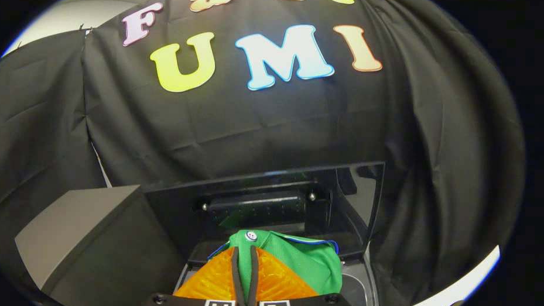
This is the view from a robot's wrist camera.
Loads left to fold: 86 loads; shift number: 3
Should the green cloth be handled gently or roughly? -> Gently
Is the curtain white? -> No, the curtain is black.
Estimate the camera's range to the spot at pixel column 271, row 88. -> ~744 mm
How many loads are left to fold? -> 86 loads
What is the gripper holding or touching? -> The gripper appears to be touching a green cloth item.
